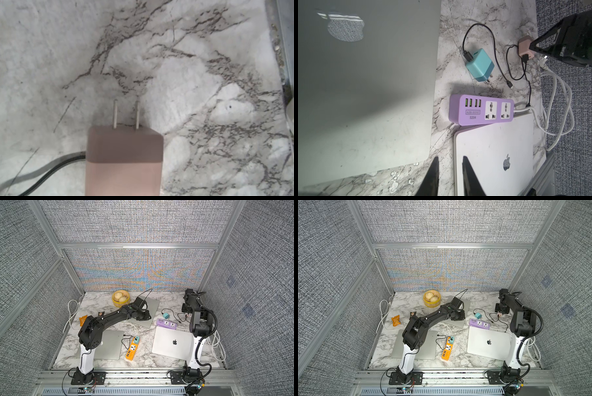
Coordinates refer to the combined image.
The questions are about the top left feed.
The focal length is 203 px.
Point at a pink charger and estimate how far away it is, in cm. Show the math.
Position in the image: (122, 177)
Opposite edges: (86, 163), (162, 165)
Size in the image = √((162 - 86)² + (165 - 163)²) = 76 px
Physical size ≈ 3.9 cm
Depth = focal length × physical size / size in the image = 203 × 3.9 / 76 = 10.4 cm
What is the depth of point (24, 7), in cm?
10.7
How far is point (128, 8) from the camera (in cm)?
11.8
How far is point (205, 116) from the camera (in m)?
0.143
